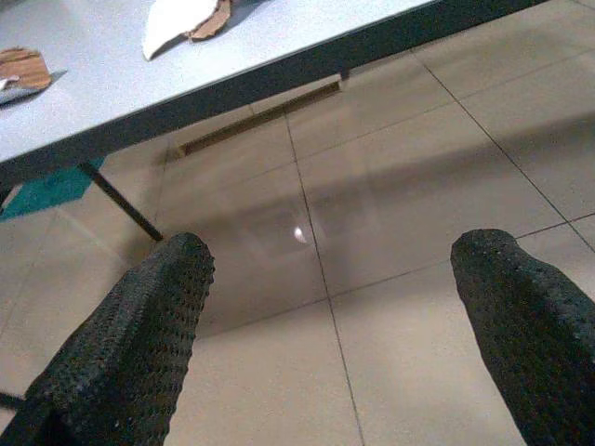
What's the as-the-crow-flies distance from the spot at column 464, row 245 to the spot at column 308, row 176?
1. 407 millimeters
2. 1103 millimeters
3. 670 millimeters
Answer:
2
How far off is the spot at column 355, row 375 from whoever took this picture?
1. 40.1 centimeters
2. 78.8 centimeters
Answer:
2
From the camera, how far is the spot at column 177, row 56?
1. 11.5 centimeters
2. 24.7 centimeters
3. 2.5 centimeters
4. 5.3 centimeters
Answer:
2
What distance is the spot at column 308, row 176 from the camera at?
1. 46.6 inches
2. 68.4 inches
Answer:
1
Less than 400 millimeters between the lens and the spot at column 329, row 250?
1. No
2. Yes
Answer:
1
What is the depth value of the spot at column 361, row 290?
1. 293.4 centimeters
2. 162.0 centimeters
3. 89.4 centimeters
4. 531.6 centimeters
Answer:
3
